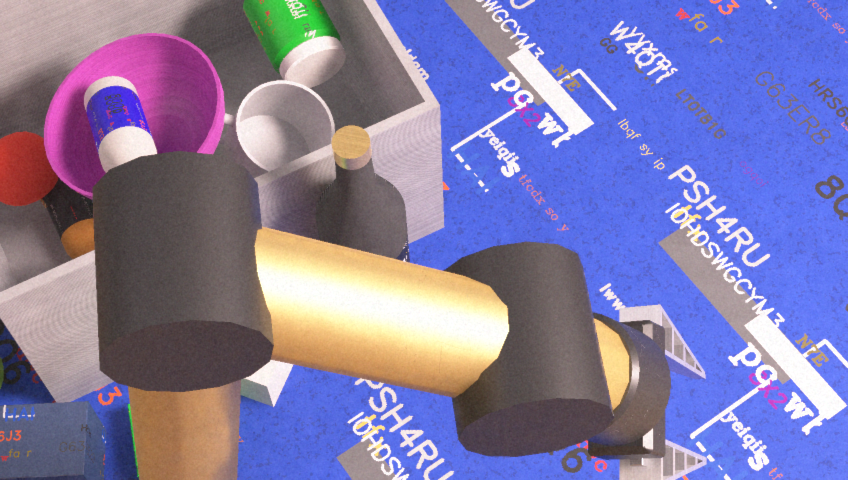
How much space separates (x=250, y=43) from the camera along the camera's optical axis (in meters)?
1.58

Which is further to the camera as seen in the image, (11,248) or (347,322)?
(11,248)

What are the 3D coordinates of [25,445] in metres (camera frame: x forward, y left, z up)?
(1.305, 0.342, -0.177)

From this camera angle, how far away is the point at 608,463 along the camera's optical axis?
4.469 ft

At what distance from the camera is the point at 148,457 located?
89.6 cm

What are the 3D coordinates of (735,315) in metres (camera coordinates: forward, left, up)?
(1.425, -0.292, -0.071)

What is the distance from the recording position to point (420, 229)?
57.34 inches

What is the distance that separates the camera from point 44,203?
56.72 inches

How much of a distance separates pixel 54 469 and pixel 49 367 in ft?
0.30

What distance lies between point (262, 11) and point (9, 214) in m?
0.33

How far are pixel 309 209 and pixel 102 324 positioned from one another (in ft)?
2.04

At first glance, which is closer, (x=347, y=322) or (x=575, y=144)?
(x=347, y=322)

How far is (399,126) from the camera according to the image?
50.33 inches

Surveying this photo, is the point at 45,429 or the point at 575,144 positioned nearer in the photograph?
the point at 45,429

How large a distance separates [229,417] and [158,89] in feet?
1.98

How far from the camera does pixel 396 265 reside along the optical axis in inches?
30.32

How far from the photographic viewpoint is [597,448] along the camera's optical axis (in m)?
0.92
